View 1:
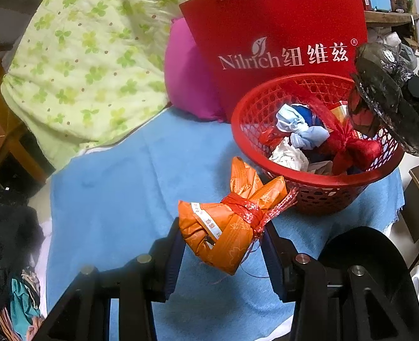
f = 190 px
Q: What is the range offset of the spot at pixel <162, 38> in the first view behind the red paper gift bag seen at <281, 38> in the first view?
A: 18.5 inches
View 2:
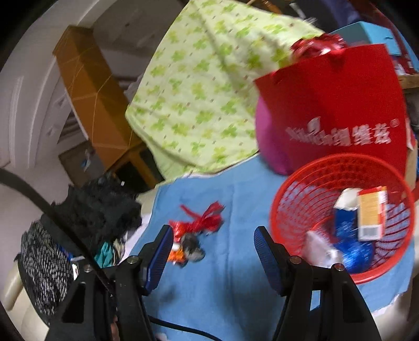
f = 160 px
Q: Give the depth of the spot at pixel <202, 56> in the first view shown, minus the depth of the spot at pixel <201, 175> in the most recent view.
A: -23.5 inches
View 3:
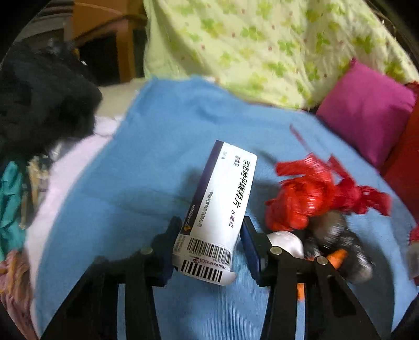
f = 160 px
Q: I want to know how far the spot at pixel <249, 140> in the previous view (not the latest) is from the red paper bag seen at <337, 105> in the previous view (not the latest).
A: 31.3 inches
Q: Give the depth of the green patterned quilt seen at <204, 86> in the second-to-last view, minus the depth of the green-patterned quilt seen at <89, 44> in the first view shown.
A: 10.2 inches
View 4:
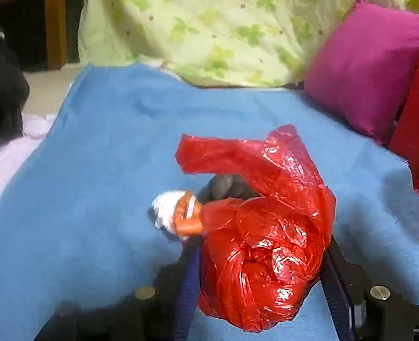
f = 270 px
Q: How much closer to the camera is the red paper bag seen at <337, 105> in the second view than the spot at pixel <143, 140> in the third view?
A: 5.3 inches
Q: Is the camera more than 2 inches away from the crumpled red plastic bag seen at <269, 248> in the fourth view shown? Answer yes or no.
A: Yes
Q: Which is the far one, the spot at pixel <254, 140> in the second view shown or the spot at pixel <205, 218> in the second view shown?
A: The spot at pixel <254, 140> in the second view shown
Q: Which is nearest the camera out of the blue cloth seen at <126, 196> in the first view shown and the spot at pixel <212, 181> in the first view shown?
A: The spot at pixel <212, 181> in the first view shown
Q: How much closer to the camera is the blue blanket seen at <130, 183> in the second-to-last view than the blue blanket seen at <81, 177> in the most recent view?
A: 7.6 inches
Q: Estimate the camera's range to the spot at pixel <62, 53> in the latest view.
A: 33.1 inches
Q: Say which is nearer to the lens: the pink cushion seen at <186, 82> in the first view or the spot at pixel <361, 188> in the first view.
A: The spot at pixel <361, 188> in the first view
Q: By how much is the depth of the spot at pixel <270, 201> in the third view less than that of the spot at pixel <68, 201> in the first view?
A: 16.3 inches
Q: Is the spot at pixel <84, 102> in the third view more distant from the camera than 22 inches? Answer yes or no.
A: No
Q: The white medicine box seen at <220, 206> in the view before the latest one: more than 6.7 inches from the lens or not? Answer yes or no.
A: No
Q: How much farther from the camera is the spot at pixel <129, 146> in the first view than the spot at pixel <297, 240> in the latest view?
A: 23.1 inches
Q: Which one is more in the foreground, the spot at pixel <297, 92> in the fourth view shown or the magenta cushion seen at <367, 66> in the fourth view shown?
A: The magenta cushion seen at <367, 66> in the fourth view shown
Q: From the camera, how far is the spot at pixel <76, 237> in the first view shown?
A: 17.9 inches
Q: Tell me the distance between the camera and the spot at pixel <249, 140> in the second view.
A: 37.9 inches
